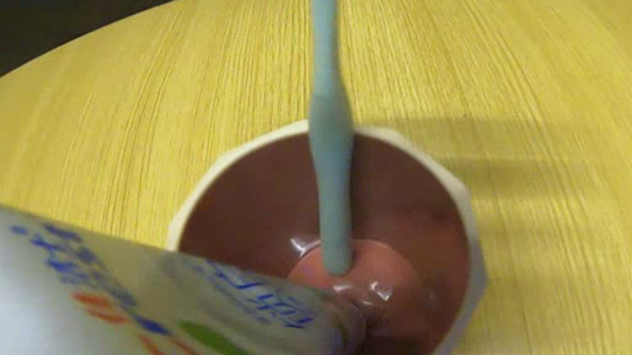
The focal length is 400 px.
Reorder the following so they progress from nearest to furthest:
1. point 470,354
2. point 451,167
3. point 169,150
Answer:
point 470,354
point 451,167
point 169,150

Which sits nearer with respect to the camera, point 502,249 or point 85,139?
point 502,249

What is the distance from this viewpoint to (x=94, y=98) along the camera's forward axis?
0.979 ft

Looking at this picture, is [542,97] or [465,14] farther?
[465,14]

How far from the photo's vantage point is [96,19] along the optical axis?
0.33 meters

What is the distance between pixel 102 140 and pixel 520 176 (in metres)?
0.28

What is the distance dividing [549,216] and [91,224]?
0.27 m

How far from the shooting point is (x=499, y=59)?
231 mm

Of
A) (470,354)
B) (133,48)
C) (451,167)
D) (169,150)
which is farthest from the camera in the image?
(133,48)

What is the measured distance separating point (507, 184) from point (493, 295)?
0.213ft

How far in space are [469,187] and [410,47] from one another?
12.2cm

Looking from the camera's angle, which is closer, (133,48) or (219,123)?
(219,123)

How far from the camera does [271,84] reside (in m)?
0.26

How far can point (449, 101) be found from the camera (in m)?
0.22

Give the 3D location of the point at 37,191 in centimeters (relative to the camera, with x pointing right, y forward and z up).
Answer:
(-22.2, 25.6, -0.2)

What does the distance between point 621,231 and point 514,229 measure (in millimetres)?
64

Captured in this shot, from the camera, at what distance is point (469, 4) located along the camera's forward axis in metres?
0.27

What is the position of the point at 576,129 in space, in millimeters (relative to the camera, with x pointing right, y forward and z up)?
(151, 194, 38)

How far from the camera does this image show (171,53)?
11.99 inches

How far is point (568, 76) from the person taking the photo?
0.707 feet

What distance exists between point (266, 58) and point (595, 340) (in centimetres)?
28.2

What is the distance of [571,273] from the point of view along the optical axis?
15.3 cm

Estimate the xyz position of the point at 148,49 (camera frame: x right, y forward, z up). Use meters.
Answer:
(-0.152, 0.319, 0.136)
